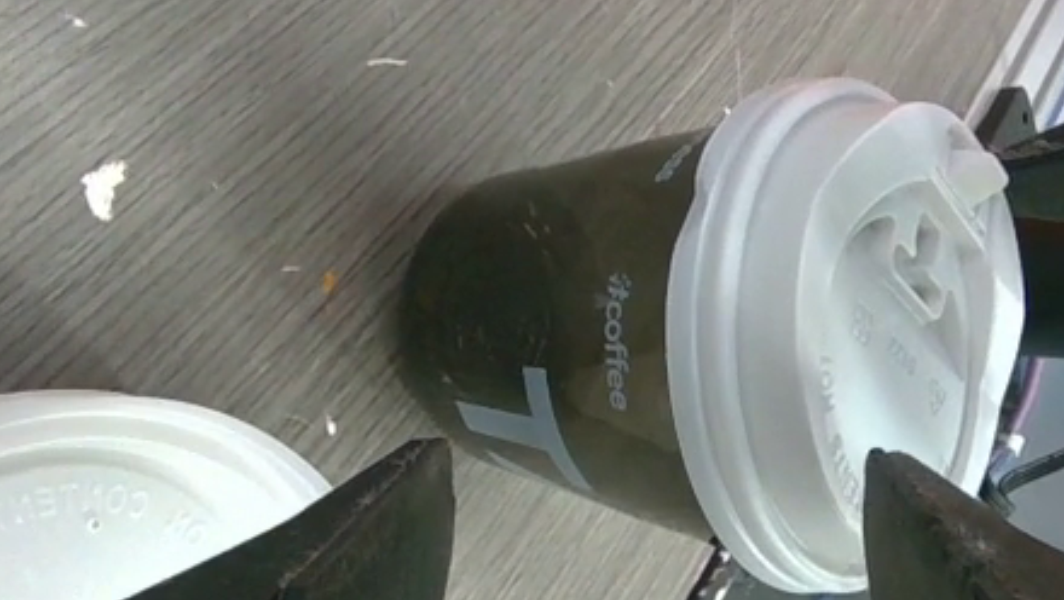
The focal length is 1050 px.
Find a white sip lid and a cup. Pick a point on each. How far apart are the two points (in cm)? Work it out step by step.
White sip lid: at (847, 262), depth ≈ 16.5 cm
Cup: at (712, 308), depth ≈ 15.4 cm
Offset across the image ≈ 2.3 cm
Depth offset = 16.5 - 15.4 = 1.1 cm
Distance = √(offset across the image² + depth offset²) = √(2.3² + 1.1²) = 2.5 cm
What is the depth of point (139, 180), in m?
0.180
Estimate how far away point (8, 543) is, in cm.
13.8
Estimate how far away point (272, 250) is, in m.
0.200
